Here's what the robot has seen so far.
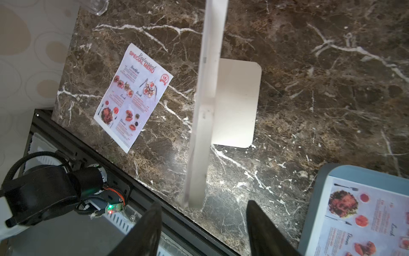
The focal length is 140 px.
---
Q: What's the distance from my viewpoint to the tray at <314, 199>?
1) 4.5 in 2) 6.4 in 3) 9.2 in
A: 3)
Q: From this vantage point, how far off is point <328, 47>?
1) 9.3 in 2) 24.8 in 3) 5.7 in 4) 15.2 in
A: 1)
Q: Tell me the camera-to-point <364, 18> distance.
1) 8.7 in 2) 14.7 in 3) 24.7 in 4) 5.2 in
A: 1)
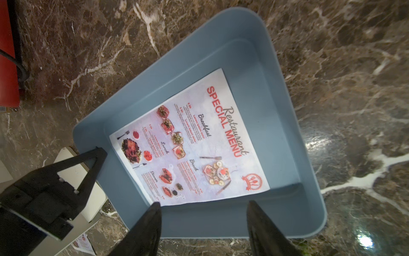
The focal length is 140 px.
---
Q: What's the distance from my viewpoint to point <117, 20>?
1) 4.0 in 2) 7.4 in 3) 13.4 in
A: 2)
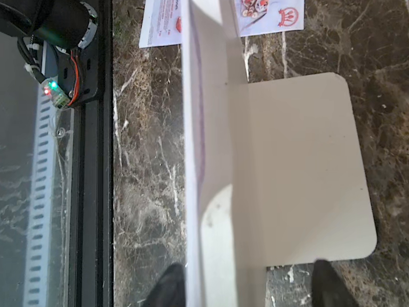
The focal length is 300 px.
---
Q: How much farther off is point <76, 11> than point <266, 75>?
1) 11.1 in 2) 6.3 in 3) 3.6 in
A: 3)
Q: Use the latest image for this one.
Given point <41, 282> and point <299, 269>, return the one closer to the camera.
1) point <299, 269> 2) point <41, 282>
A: 1)
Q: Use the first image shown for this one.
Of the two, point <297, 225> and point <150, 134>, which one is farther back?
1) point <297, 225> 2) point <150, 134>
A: 2)
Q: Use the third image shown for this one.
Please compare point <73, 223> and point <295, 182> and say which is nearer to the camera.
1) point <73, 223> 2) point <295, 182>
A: 2)
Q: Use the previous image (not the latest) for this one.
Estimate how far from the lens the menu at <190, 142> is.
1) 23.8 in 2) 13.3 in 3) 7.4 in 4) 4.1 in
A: 3)
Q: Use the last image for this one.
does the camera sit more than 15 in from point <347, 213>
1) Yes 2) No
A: 2)
